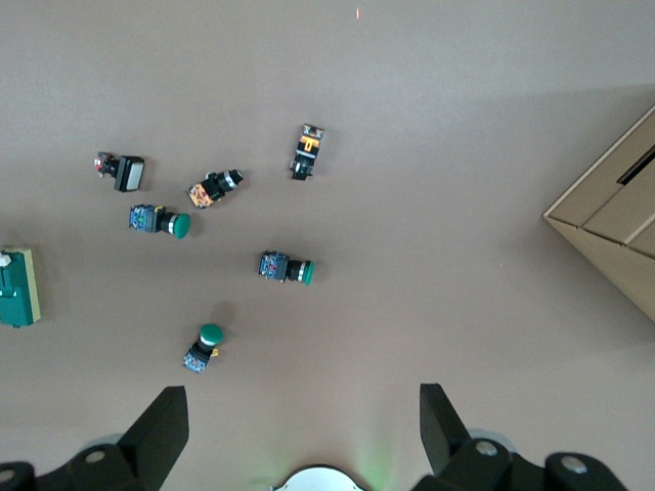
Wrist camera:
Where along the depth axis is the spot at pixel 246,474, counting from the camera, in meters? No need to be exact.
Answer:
approx. 0.73 m
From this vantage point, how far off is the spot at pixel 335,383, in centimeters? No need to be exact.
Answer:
approx. 67 cm
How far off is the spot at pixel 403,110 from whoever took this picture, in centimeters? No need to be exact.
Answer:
approx. 55 cm
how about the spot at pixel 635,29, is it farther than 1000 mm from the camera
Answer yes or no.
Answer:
no
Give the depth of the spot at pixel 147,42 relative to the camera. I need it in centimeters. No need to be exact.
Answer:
approx. 53 cm
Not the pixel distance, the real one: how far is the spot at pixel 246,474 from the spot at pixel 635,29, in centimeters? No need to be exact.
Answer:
approx. 92 cm
